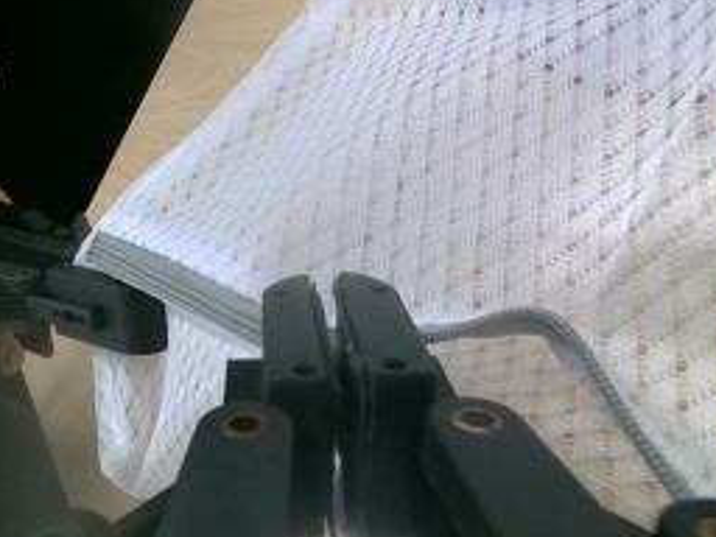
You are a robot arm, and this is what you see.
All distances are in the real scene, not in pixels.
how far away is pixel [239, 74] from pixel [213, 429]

30.3 cm

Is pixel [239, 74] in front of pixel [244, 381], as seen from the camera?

no

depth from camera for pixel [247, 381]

8.6 cm

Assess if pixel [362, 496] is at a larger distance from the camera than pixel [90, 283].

no

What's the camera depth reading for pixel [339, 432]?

8.3 cm

